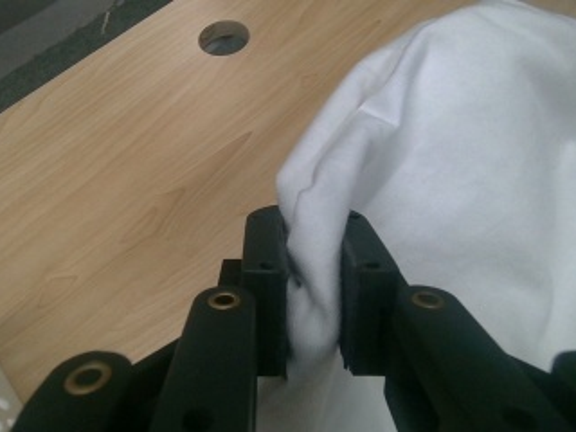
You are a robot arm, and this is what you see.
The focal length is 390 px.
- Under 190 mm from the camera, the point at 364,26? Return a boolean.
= false
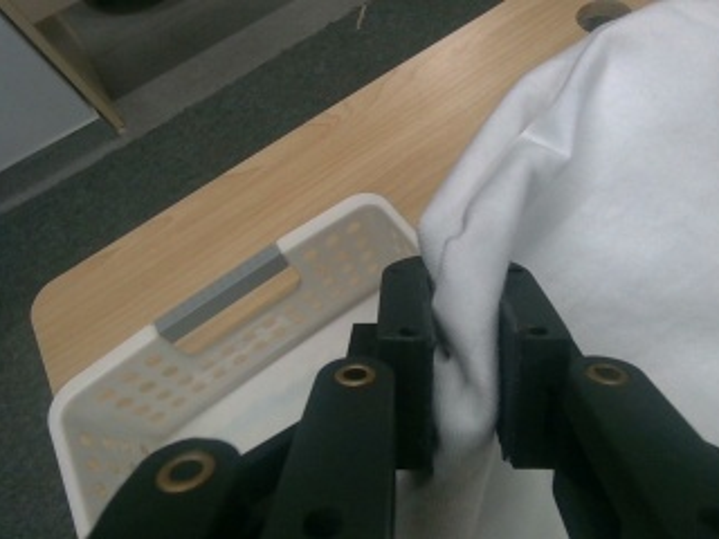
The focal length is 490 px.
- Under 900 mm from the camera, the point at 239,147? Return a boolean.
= false
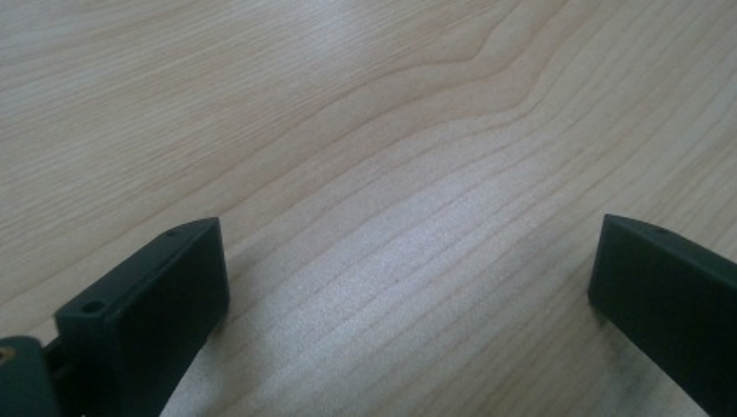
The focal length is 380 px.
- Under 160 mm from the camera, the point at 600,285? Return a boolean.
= true
